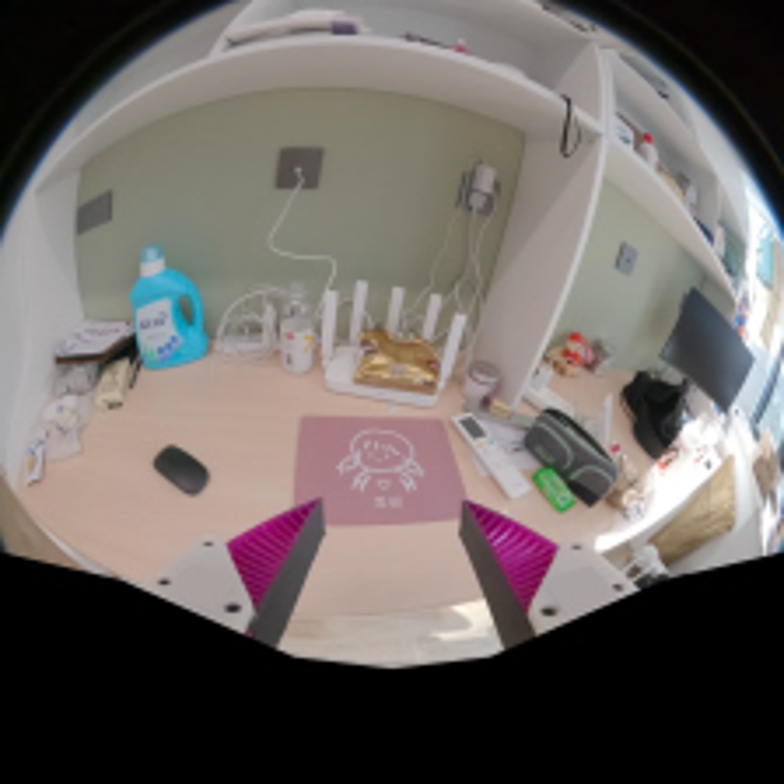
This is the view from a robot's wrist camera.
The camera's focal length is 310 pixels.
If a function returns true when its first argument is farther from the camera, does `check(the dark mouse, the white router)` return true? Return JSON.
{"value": "no"}
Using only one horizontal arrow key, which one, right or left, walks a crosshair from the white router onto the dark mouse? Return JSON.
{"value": "left"}
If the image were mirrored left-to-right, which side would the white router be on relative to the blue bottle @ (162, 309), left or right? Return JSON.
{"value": "left"}
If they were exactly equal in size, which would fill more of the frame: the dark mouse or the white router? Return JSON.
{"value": "the dark mouse"}
